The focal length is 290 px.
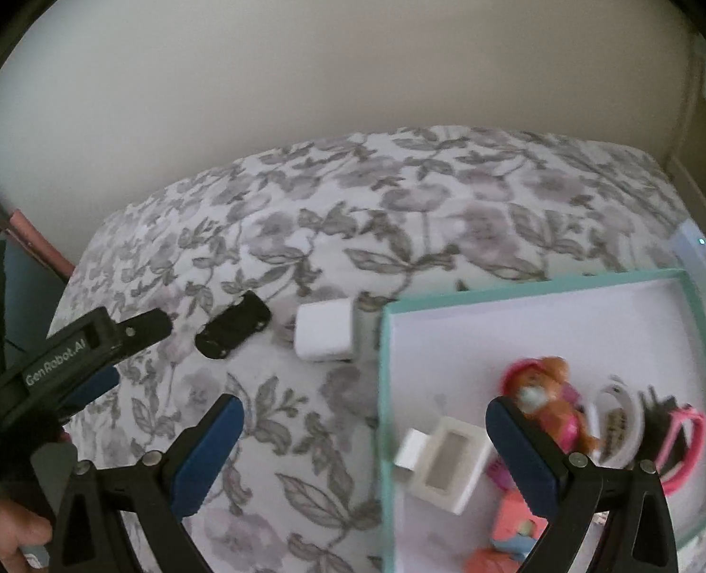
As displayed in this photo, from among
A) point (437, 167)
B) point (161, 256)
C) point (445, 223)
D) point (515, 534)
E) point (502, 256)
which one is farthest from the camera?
point (161, 256)

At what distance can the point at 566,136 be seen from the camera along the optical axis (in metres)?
0.291

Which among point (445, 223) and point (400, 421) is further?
point (445, 223)

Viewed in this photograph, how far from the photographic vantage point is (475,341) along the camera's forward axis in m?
0.190

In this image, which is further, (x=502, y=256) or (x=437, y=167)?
(x=437, y=167)

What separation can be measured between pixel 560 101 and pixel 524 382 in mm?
418

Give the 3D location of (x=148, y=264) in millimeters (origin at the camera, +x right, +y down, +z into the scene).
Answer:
(-316, -41, 372)

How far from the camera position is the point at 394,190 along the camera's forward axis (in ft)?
0.968

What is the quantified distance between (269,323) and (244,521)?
171 millimetres

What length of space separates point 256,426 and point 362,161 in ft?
1.017

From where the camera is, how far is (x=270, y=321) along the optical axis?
0.249 metres

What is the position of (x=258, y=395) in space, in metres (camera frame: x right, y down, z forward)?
(-0.077, 0.086, 0.215)

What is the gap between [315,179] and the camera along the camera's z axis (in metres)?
0.344

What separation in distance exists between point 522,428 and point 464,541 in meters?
0.122

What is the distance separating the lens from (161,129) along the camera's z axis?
0.426 metres

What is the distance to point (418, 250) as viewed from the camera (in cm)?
24.3

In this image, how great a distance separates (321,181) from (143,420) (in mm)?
343

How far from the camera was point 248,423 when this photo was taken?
0.204 m

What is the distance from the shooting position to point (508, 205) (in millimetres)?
239

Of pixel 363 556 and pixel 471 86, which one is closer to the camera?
pixel 363 556

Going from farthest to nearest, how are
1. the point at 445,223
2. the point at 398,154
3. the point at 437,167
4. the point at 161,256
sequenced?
the point at 161,256 > the point at 398,154 > the point at 437,167 > the point at 445,223

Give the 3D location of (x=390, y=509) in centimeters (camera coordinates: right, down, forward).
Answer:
(2.1, 12.5, 12.9)

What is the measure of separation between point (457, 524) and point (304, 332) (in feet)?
0.554
